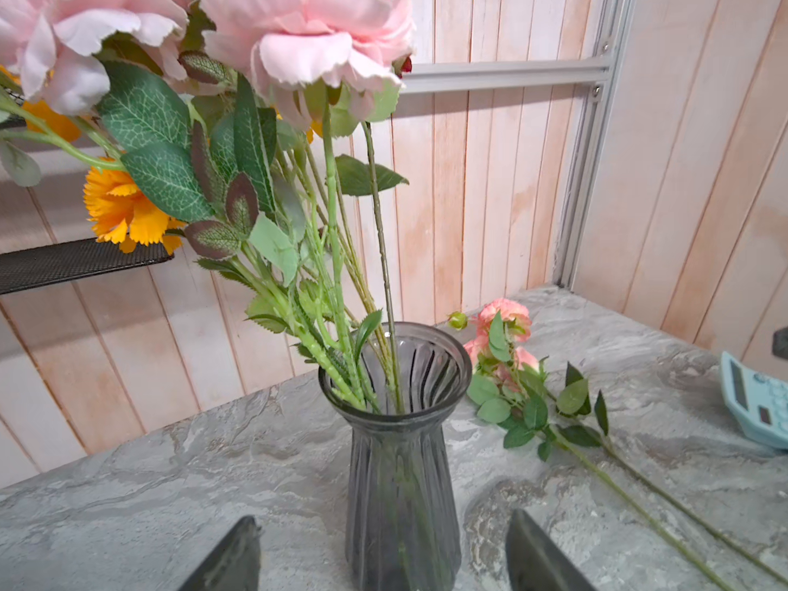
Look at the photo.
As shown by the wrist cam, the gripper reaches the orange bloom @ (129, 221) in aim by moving up.
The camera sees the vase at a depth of 243 mm.
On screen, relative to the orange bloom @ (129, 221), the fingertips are lower.
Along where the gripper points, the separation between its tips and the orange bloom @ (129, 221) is 127 mm.
